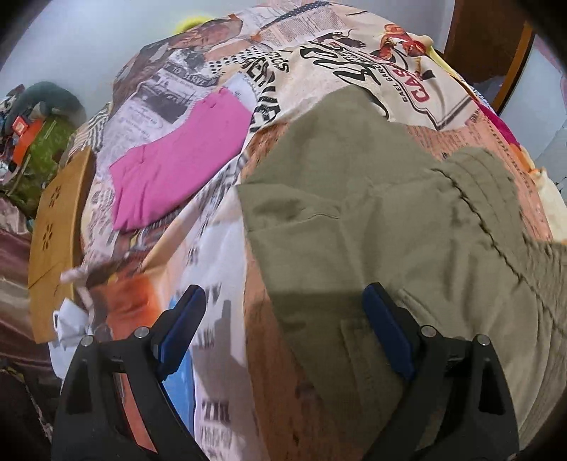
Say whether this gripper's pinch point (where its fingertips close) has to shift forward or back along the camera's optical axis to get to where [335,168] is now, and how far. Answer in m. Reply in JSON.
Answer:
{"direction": "forward", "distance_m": 0.038}

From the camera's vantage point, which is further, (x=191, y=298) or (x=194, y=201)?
(x=194, y=201)

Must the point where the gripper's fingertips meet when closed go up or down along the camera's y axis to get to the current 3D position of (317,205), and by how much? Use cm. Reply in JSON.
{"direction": "up", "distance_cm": 5.1}

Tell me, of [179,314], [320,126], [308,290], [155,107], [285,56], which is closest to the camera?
[179,314]

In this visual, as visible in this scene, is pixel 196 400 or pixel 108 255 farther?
pixel 108 255

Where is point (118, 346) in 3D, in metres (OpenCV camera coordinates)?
(-0.062, 0.044, 0.055)

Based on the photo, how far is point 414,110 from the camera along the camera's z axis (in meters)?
0.24

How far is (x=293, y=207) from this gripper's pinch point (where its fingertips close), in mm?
56

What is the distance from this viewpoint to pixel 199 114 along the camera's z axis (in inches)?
11.74

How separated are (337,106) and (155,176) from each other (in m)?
0.26

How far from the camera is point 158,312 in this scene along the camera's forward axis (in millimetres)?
216

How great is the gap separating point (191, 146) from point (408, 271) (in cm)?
30.1

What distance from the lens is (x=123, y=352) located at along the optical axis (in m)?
0.05

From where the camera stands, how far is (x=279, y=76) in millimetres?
242

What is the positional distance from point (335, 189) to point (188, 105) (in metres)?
0.38

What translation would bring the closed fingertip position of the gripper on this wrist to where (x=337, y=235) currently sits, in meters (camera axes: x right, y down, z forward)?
(0.035, -0.030, 0.010)

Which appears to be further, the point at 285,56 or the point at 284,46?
the point at 284,46

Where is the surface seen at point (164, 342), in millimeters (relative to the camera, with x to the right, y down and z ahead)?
(-43, 41, 63)

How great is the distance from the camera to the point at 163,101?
1.168ft

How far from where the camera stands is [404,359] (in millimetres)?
59

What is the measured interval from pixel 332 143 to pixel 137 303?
0.900 ft

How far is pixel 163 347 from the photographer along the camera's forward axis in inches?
2.39

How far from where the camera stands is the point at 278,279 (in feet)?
0.42

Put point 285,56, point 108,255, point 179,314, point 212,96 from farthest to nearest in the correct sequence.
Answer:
point 212,96 > point 285,56 > point 108,255 > point 179,314

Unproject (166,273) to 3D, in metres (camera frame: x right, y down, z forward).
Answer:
(-0.142, 0.054, 0.231)

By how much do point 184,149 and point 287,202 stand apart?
0.716 feet

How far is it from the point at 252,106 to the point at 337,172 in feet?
0.60
